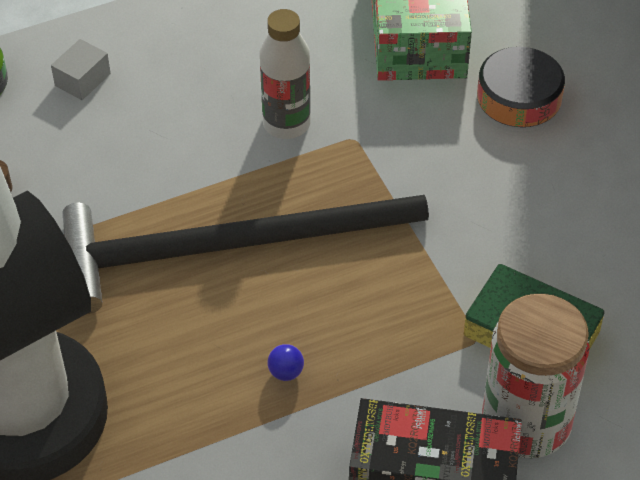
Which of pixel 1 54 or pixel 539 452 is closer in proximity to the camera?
pixel 539 452

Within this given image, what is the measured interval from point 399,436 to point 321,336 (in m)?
0.179

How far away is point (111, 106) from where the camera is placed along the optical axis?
1603 mm

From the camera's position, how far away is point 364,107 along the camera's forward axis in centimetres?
160.1

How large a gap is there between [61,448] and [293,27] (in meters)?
0.442

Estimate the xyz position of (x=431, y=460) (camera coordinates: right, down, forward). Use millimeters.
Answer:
(88, 174, 1263)

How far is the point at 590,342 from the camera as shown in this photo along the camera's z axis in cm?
140.3

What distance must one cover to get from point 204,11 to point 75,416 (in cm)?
53.0

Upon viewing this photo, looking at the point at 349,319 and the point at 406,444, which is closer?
the point at 406,444

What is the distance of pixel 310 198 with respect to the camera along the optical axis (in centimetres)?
152.8

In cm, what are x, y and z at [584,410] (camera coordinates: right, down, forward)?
(22.8, 14.7, 138.0)

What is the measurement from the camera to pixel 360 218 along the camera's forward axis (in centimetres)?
148.4

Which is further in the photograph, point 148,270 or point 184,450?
point 148,270

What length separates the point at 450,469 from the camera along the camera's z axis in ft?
4.128

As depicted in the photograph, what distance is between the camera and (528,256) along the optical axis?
148.4 centimetres

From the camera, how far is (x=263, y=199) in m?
1.527

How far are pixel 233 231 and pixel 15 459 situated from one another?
30.0 cm
